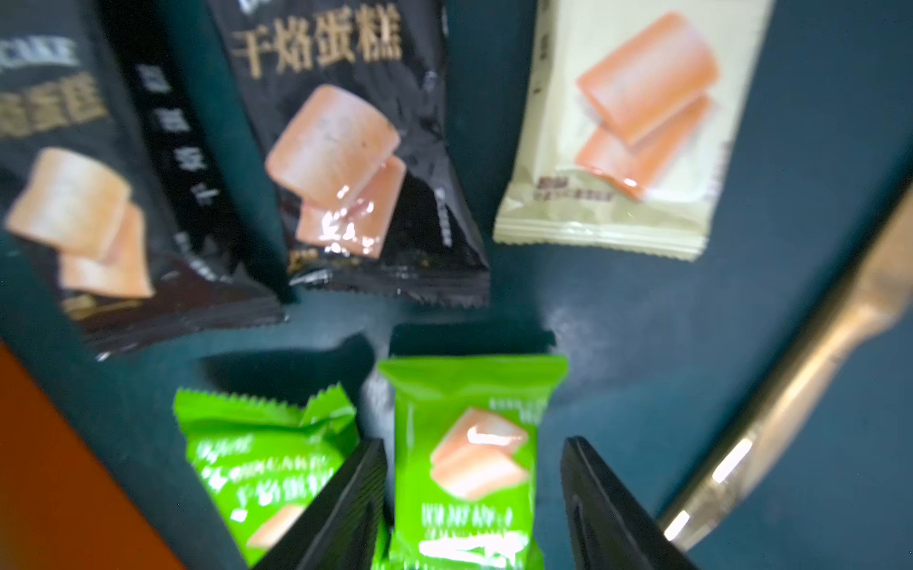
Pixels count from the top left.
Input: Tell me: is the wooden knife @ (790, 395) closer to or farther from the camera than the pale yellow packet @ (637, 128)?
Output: farther
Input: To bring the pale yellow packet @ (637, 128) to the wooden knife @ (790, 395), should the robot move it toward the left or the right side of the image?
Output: right
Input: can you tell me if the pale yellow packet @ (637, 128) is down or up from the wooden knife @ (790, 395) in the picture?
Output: up
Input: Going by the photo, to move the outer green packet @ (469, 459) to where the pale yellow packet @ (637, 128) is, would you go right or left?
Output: right
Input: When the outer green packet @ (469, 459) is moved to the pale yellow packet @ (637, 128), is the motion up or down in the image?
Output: up
